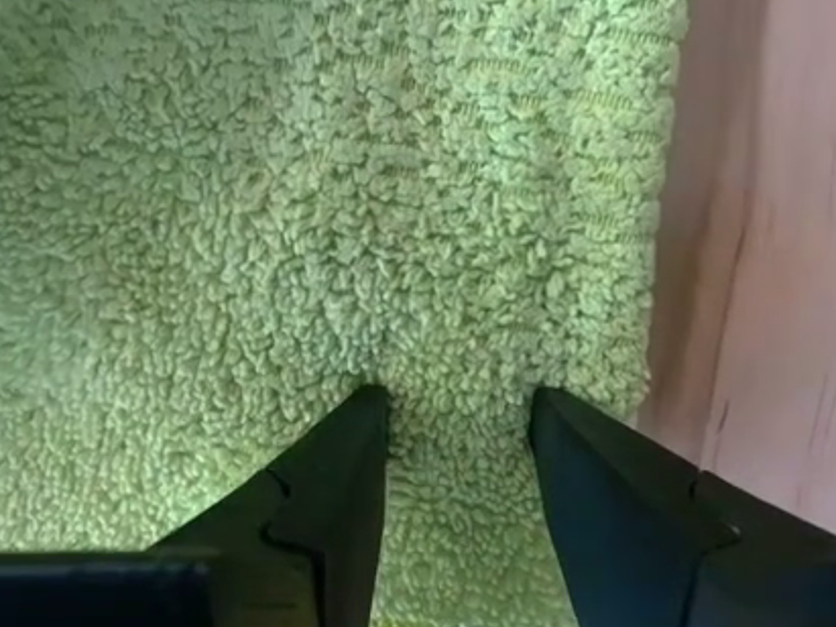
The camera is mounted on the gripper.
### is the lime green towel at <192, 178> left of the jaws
yes

